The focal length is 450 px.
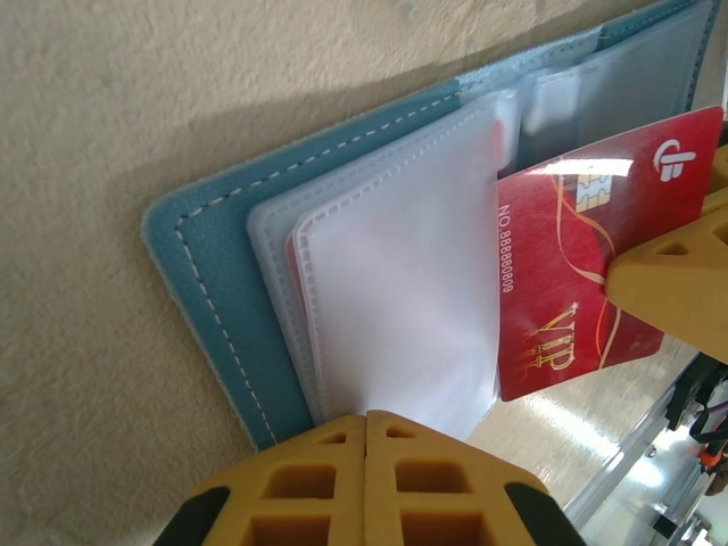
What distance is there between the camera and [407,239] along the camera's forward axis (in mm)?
80

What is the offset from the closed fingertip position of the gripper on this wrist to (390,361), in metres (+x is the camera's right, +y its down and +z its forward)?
(0.006, -0.016, -0.004)

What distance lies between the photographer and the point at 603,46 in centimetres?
10.0

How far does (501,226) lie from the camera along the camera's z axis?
3.90 inches

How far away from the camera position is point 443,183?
8.1 cm

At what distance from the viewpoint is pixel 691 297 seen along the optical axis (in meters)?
0.104

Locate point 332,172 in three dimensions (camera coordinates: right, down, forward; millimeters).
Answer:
(-4, -15, 70)

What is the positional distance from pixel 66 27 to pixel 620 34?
4.37 inches

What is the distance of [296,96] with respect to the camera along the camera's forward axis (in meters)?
0.065

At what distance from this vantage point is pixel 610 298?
0.121 metres

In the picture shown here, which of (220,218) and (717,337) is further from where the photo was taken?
(717,337)

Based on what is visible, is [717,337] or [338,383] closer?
[338,383]

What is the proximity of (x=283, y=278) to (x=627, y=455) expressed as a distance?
372mm

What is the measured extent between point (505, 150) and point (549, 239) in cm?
2.7

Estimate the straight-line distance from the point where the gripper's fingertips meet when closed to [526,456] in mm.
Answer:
135

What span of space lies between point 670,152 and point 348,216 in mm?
80

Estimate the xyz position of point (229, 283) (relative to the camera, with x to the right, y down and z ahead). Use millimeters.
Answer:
(-20, 2, 68)

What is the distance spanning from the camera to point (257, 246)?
66 mm

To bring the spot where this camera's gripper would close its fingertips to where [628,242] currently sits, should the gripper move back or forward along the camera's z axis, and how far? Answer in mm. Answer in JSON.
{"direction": "forward", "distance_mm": 19}

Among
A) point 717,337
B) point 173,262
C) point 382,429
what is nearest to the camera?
point 173,262

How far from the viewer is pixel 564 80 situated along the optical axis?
94 mm

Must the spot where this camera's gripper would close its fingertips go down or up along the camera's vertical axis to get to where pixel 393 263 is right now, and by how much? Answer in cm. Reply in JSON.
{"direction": "up", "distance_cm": 3.5}

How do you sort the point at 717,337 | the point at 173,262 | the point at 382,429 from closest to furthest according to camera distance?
the point at 173,262 < the point at 382,429 < the point at 717,337

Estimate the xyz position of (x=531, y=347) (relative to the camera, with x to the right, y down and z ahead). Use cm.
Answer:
(4.9, 2.2, 12.7)

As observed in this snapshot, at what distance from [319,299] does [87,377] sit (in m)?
0.035

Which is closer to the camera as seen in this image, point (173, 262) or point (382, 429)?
point (173, 262)
